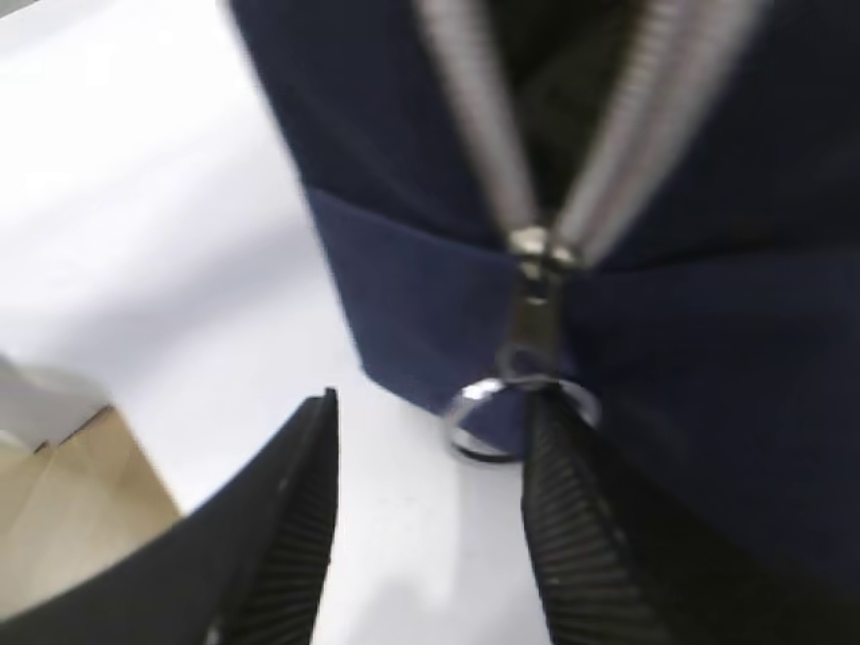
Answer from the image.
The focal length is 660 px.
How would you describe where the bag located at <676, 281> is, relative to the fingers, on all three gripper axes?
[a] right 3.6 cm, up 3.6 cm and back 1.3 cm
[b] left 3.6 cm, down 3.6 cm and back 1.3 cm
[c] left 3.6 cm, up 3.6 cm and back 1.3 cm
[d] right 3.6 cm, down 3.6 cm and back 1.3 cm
a
